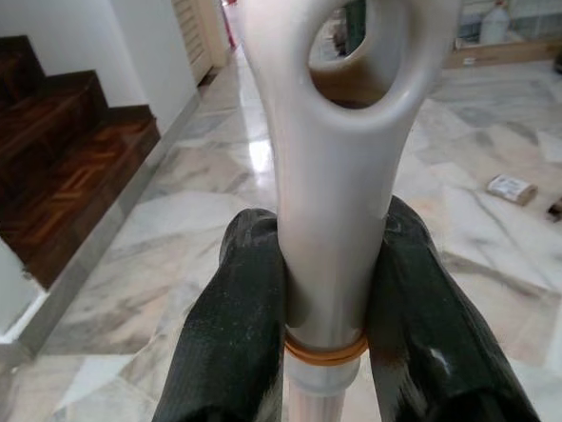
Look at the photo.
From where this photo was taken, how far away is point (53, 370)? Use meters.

0.987 meters

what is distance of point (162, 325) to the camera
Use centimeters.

103.7 centimeters

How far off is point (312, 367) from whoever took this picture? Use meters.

0.093 meters

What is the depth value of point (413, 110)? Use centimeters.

6.2 centimeters

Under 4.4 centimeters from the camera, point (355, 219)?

no

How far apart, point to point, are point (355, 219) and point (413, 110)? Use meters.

0.020 meters

